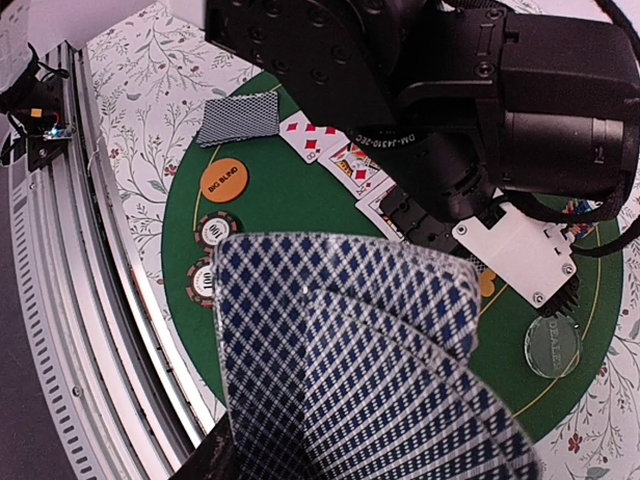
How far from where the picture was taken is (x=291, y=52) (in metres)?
0.099

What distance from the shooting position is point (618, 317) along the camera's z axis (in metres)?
0.264

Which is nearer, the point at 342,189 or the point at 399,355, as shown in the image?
the point at 399,355

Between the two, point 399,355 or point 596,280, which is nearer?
point 399,355

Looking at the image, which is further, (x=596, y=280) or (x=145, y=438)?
(x=596, y=280)

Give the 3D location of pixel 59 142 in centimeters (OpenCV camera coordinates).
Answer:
(-34.7, -12.8, 37.1)

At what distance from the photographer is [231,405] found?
0.070 meters

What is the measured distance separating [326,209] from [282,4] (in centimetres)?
24.1

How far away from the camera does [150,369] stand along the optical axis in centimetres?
28.8

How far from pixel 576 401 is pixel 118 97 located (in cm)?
63.2

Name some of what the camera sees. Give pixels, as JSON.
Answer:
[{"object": "clear dealer disc", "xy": [553, 345]}]

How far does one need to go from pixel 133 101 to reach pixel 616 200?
490 mm

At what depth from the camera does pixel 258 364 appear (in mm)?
72

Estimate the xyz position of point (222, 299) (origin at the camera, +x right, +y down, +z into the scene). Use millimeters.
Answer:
(-20, 12, 69)

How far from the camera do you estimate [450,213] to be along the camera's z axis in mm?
193

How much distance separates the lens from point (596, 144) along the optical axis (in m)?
0.090

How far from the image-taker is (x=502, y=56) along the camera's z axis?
94 millimetres

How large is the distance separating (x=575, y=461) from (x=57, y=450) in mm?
505
